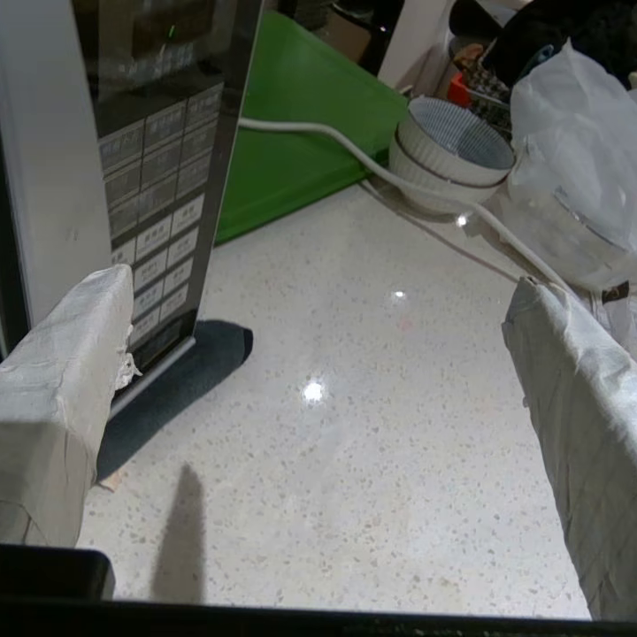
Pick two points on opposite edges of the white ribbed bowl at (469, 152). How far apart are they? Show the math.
Physical span: about 10.3 cm
Edges: (407, 116), (506, 174)
Apparent span = sqrt((506 - 407)^2 + (174 - 116)^2) = 115 px
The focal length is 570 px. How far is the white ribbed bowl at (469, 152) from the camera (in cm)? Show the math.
Distance from the camera = focal length * physical span / apparent span = 570 * 10.3 / 115 = 51.1 cm
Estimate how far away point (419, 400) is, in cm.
41.6
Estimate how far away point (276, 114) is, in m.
0.600
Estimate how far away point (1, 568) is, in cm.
6.2
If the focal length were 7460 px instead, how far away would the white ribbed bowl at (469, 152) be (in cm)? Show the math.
Distance from the camera = focal length * physical span / apparent span = 7460 * 10.3 / 115 = 668.2 cm
